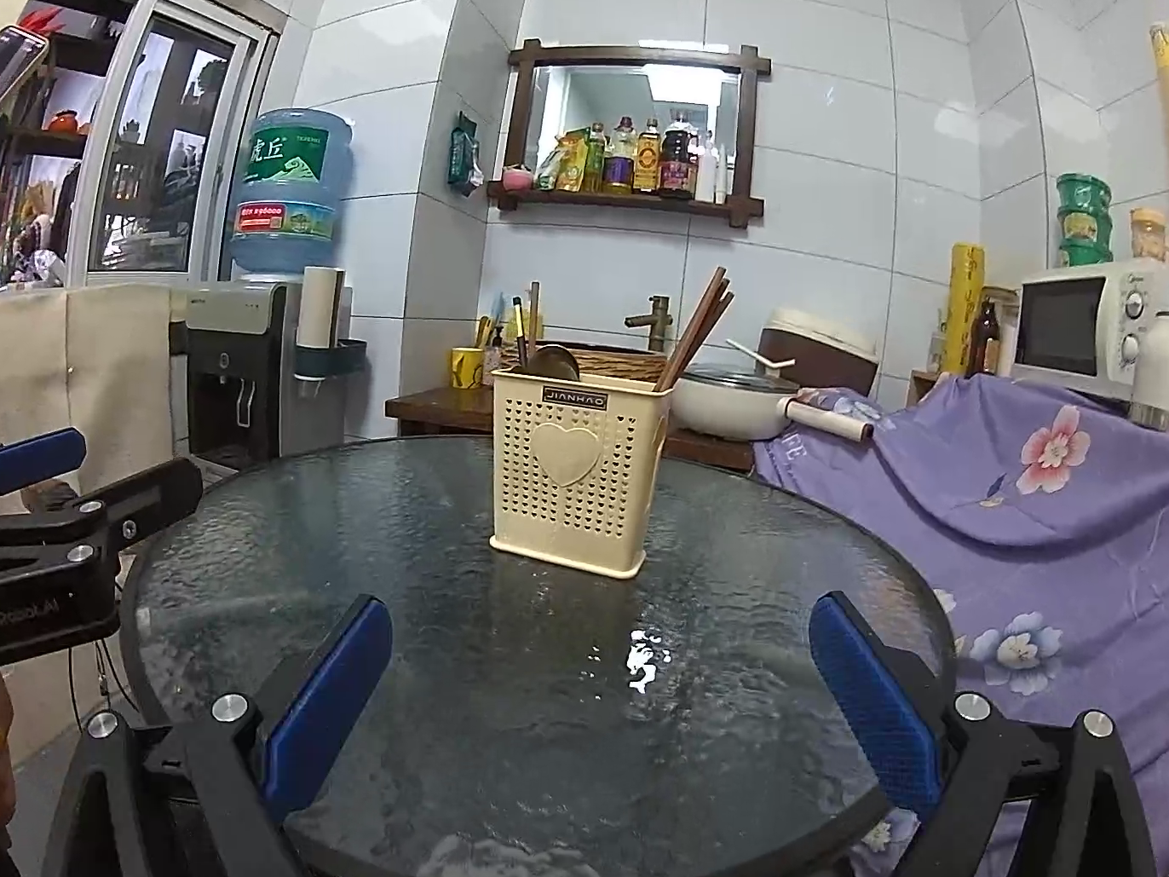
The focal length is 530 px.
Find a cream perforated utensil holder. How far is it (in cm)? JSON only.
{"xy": [578, 450], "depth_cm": 41.1}
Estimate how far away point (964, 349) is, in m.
1.080
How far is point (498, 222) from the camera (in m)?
1.448
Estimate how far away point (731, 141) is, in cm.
127.6
